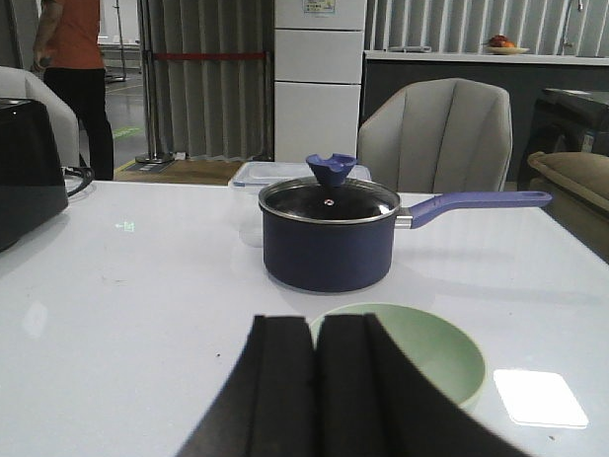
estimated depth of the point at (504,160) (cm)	137.1
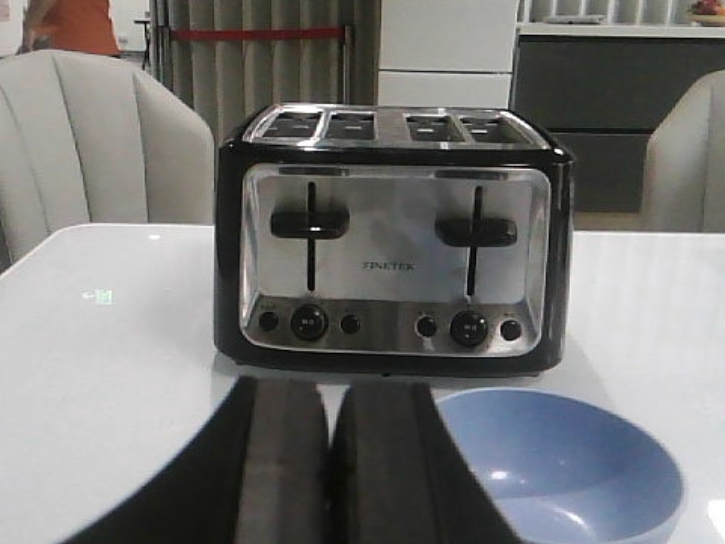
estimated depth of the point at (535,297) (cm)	52.9
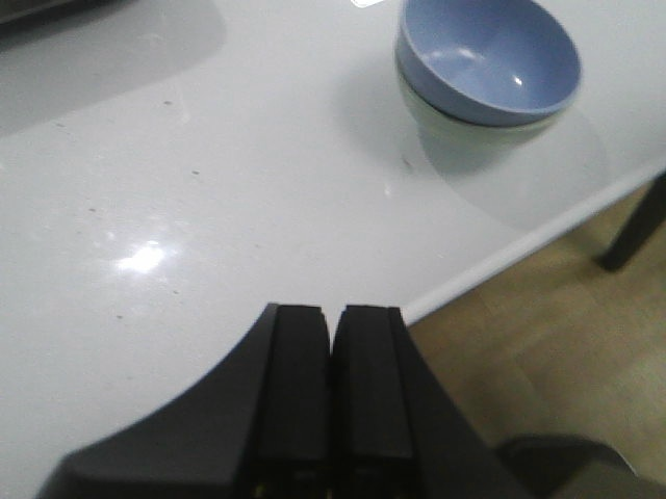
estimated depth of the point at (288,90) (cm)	43.1
